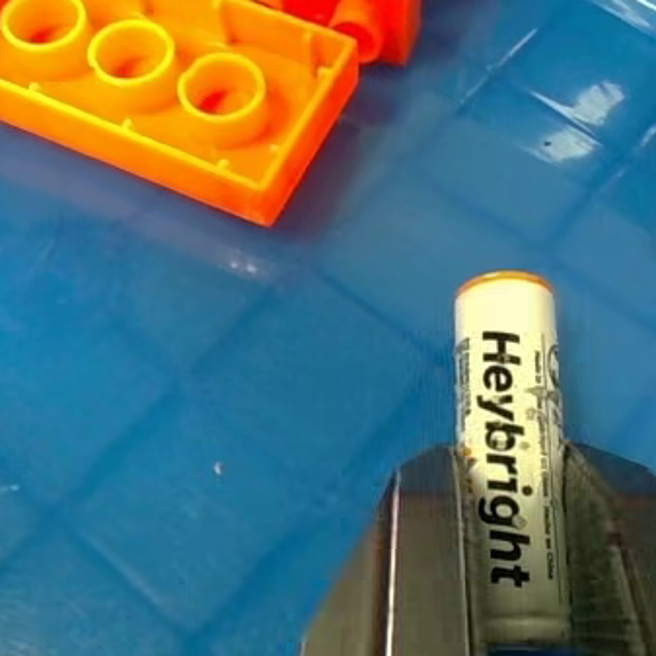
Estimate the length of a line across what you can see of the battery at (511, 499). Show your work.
Actual size ≈ 4.9 cm
Opposite edges: (504, 271), (517, 645)
Size in pixels = √((517 − 504)² + (645 − 271)²) = 374 px
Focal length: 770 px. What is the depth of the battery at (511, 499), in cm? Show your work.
Depth = focal length × actual size ÷ size in pixels = 770 × 4.9 ÷ 374 = 10.1 cm
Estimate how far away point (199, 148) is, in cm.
12.1
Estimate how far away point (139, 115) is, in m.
0.122
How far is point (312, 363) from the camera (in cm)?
11.9
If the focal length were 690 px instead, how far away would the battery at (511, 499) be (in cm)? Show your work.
Depth = focal length × actual size ÷ size in pixels = 690 × 4.9 ÷ 374 = 9.0 cm
